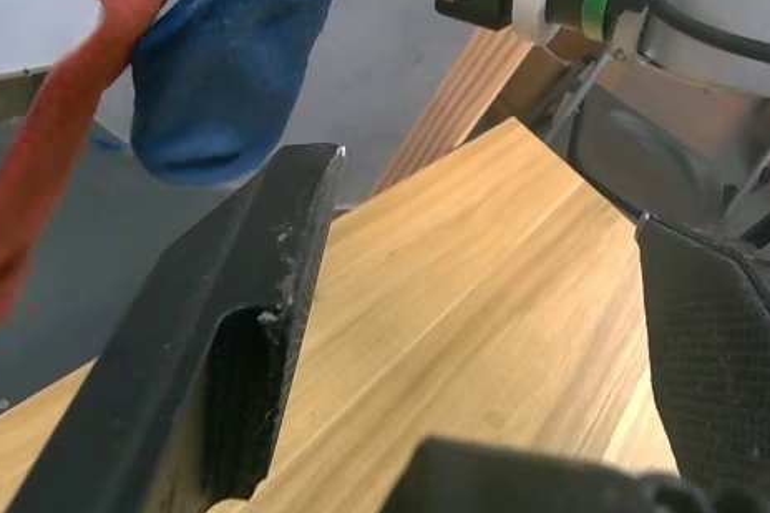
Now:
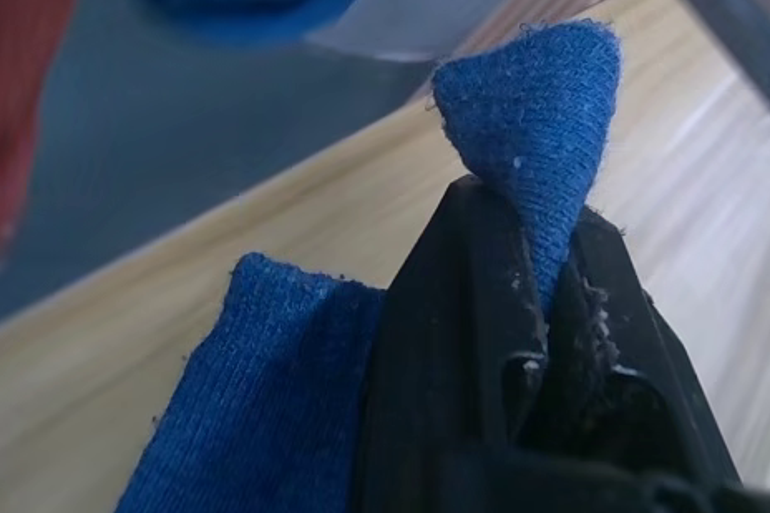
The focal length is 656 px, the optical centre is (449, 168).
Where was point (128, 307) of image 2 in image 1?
hidden
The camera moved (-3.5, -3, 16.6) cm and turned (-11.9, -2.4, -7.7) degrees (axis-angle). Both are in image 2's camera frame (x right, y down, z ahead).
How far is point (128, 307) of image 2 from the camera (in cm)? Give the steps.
Same point in image 1: hidden, so can't triangulate
Estimated depth: about 16.2 cm
